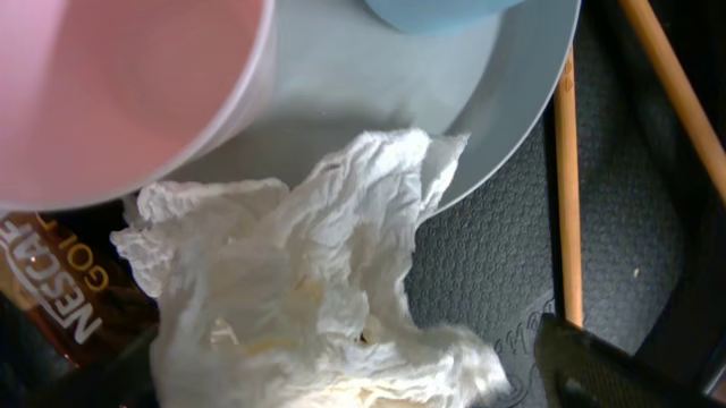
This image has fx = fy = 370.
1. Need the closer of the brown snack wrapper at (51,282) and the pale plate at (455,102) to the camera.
The brown snack wrapper, it seems.
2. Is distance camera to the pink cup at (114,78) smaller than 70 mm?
no
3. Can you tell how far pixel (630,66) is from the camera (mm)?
160 mm or so.
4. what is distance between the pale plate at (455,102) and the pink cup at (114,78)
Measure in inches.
approx 4.8 in
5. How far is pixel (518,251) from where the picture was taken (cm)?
That's 16.5 cm.
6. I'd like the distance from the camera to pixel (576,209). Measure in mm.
Its depth is about 161 mm.
